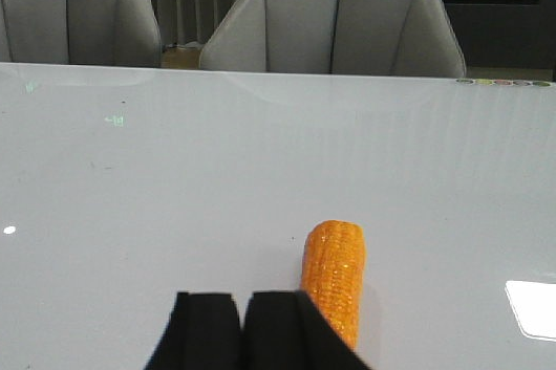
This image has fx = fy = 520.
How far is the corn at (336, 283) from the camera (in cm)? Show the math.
Physical size: about 3.9 cm
Edge pixels: (301, 280), (362, 286)
Apparent size = sqrt((362 - 301)^2 + (286 - 280)^2) = 61 px
Depth = focal length * physical size / apparent size = 520 * 3.9 / 61 = 33.2 cm
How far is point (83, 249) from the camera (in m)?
0.432
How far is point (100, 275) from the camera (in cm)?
40.2
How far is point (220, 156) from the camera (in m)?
0.589
